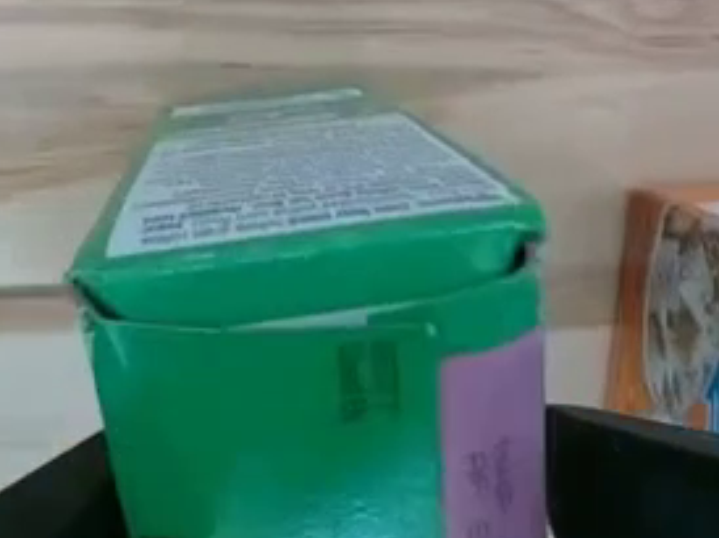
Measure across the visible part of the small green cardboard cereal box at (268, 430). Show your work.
True size: about 4.0 cm
Edges: (104, 434), (542, 425)
Size in the image = sqrt((542 - 104)^2 + (434 - 425)^2) = 438 px
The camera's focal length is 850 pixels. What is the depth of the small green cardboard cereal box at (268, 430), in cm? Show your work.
Depth = focal length * true size / size in the image = 850 * 4.0 / 438 = 7.8 cm
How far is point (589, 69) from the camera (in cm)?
18.0
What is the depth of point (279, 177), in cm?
9.5
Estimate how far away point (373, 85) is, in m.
0.181
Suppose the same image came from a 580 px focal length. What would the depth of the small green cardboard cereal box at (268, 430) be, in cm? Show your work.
Depth = focal length * true size / size in the image = 580 * 4.0 / 438 = 5.3 cm
